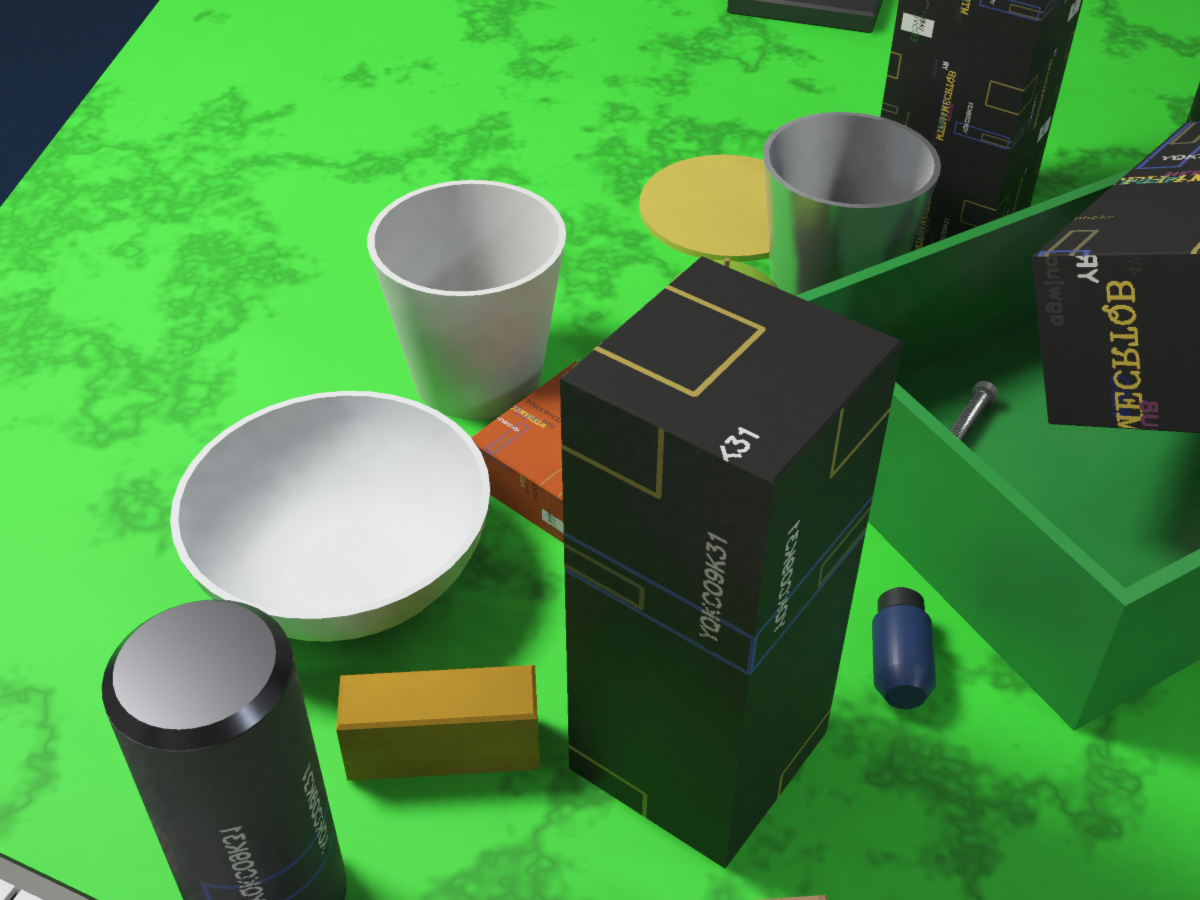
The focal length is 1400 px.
In camera coordinates, the plug at (903,649) has a depth of 0.537 m.
The distance between the lens and the bolt at (975,408) is 0.652 m.
As for pixel (457,235) and pixel (956,446), the farther away is pixel (457,235).
